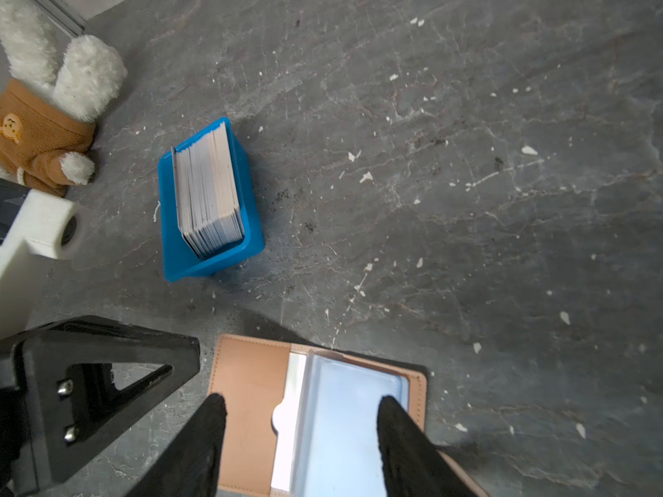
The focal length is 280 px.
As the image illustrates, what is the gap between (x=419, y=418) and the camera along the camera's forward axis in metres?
0.19

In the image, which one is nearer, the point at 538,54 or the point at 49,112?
the point at 538,54

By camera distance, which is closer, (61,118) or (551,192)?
(551,192)

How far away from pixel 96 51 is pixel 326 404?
1.569ft

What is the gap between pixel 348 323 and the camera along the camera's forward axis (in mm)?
221

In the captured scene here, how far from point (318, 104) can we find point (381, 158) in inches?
3.52

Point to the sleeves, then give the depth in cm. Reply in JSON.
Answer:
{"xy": [351, 421], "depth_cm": 19.8}

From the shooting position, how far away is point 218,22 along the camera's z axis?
0.36 meters

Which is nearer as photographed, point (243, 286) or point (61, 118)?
point (243, 286)

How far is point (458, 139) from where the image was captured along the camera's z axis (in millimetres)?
226

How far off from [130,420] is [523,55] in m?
0.35

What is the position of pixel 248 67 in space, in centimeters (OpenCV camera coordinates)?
(-10.0, -20.1, 32.1)

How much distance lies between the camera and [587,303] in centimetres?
18.1

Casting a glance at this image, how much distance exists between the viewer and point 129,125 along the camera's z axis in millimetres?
380

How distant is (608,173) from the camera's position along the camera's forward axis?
193mm

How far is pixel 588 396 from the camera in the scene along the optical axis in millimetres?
171

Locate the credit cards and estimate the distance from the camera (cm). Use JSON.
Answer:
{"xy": [207, 194], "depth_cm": 23.1}

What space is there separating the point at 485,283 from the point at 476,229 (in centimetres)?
3.6

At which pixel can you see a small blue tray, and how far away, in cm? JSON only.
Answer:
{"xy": [214, 260], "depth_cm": 22.5}

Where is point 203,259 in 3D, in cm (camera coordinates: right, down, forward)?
(-12.7, 1.0, 26.3)
